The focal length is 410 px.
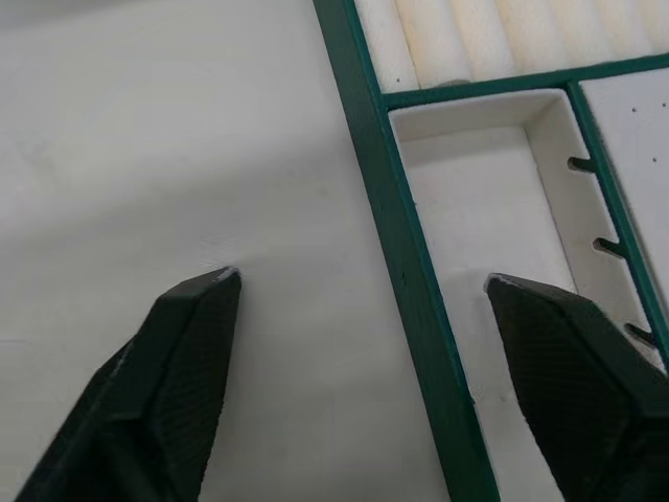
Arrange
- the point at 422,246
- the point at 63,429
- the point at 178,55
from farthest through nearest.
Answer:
the point at 178,55
the point at 422,246
the point at 63,429

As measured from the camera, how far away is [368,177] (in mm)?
110

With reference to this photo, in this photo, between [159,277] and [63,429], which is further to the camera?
[159,277]

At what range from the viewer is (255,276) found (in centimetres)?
10.4

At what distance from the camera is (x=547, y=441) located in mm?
79

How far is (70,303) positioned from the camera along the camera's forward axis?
9.8 cm

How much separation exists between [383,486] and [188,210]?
0.276ft

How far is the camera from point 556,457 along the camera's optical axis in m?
0.07

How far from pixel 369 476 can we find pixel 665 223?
0.321 feet

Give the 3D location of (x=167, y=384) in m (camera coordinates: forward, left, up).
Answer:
(0.061, 0.025, -0.020)

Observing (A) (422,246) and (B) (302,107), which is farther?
(B) (302,107)

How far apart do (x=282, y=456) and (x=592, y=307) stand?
0.07 m

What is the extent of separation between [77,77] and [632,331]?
15.7 centimetres

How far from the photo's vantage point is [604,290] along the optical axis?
0.348 feet

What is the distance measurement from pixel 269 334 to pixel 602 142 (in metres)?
0.10

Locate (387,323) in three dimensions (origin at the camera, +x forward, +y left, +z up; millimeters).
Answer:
(106, -14, -20)

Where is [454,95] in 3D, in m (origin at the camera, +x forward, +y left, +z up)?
(0.100, -0.029, 0.038)

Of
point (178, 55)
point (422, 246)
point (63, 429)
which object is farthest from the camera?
point (178, 55)

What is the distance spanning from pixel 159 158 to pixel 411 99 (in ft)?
0.22

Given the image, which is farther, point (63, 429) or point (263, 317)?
point (263, 317)

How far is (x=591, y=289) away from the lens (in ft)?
0.36

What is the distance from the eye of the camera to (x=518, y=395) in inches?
3.57

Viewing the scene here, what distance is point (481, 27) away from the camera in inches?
4.29
